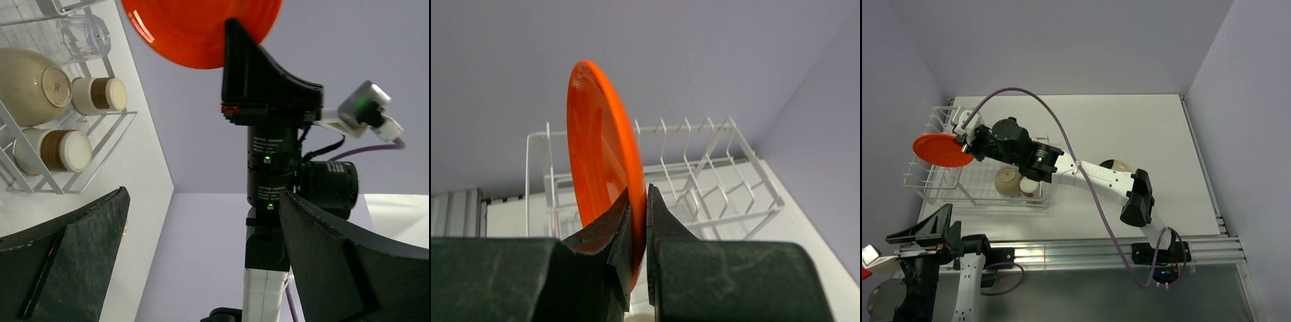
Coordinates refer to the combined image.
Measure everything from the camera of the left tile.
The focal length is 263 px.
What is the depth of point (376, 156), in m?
0.997
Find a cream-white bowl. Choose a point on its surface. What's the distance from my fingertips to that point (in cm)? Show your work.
Where the fingertips would meet: pixel (203, 194), depth ~ 14.9 cm
Cream-white bowl: pixel (30, 84), depth ~ 35.1 cm
Forward = object depth - fingertip depth = 35.1 - 14.9 = 20.2 cm
Right of the fingertips ~ -24.2 cm
Down from the fingertips ~ -12.4 cm
Straight-line distance = sqrt(forward**2 + right**2 + down**2) = sqrt(20.2**2 + (-24.2)**2 + (-12.4)**2) = 33.9 cm
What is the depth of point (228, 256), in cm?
103.0
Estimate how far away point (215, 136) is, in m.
1.028
